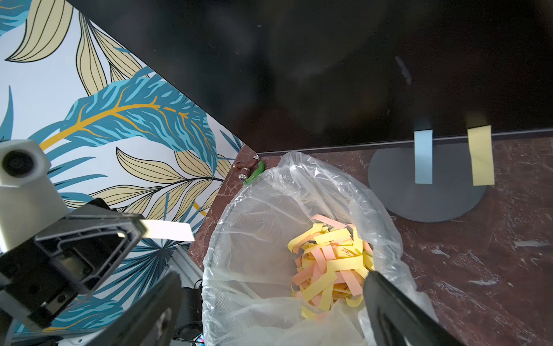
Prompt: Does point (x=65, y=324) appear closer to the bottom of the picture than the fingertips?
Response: Yes.

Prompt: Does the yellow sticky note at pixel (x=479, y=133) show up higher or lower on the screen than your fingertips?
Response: The yellow sticky note at pixel (x=479, y=133) is higher in the image.

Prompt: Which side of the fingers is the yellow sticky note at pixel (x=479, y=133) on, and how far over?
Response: Approximately 251 mm to the right.

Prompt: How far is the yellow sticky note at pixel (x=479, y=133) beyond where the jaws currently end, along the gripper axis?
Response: That'd be 169 mm.

